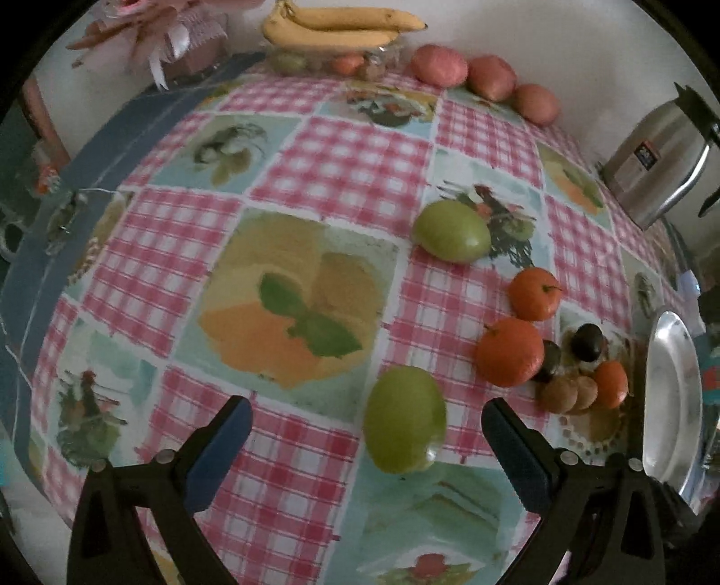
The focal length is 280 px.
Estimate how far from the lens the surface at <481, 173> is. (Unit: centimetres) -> Looks like 21.7cm.
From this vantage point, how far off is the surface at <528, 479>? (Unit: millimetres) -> Around 63mm.
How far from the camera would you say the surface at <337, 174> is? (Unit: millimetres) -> Roughly 197mm.
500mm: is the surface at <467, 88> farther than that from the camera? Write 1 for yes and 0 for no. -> 0
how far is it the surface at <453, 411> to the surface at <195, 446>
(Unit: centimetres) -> approx 13.3cm
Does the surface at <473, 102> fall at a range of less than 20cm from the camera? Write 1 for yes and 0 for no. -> 0
